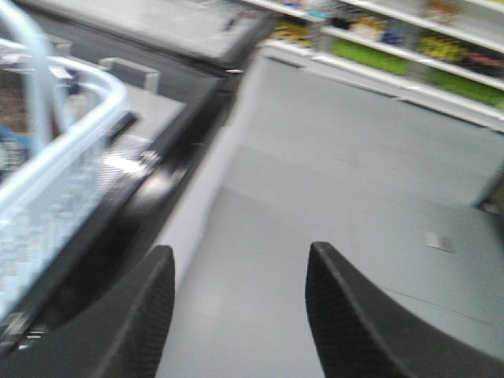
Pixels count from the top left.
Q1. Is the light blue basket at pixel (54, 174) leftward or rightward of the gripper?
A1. Left

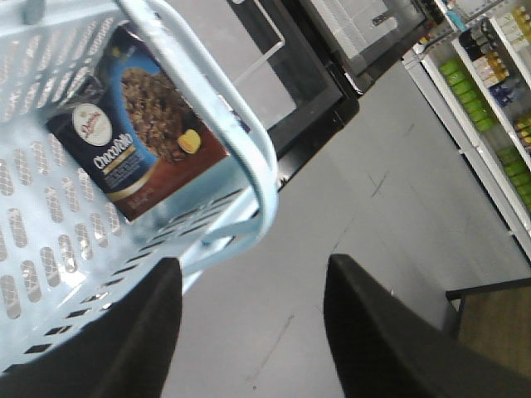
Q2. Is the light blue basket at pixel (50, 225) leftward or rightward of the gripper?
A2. Left

